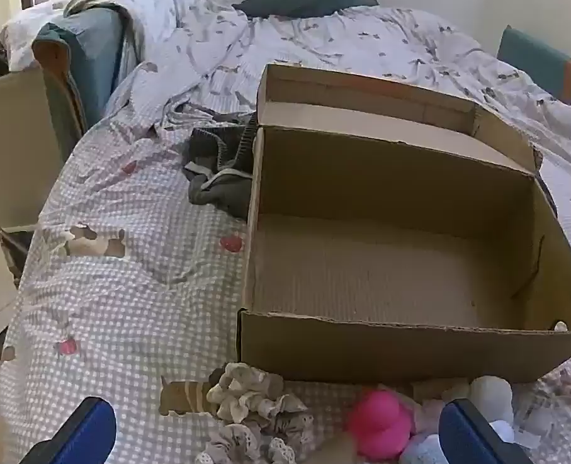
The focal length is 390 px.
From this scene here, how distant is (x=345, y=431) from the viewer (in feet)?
0.787

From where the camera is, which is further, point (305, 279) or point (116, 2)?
point (116, 2)

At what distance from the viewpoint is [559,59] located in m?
1.094

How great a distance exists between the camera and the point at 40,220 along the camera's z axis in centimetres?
42.4

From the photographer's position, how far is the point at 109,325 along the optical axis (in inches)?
11.78

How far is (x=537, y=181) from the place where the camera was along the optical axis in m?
0.341

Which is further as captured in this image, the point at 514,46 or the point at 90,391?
the point at 514,46

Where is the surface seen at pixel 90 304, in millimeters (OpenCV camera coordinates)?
(-175, 61, 314)

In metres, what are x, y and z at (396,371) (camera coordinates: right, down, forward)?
(0.081, 0.099, 0.259)

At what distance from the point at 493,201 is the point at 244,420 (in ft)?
1.070

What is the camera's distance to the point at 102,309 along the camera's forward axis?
311 mm

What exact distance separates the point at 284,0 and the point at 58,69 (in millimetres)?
1164

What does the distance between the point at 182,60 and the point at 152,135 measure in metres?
0.308

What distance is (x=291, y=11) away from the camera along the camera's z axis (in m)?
1.369

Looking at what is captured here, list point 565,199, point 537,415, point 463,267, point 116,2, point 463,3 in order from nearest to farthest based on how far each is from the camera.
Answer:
1. point 537,415
2. point 463,267
3. point 565,199
4. point 116,2
5. point 463,3

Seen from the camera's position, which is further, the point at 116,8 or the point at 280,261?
the point at 116,8

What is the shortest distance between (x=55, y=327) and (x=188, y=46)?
28.65 inches

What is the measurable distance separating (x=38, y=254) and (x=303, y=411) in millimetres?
364

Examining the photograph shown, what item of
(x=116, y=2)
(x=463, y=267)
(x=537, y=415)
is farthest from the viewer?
(x=116, y=2)

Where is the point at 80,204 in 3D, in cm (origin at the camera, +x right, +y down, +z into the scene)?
(-24.3, -3.9, 41.6)

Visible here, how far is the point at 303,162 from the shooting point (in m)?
0.350

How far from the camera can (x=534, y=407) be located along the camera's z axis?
250 millimetres

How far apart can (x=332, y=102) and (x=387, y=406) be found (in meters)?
0.381
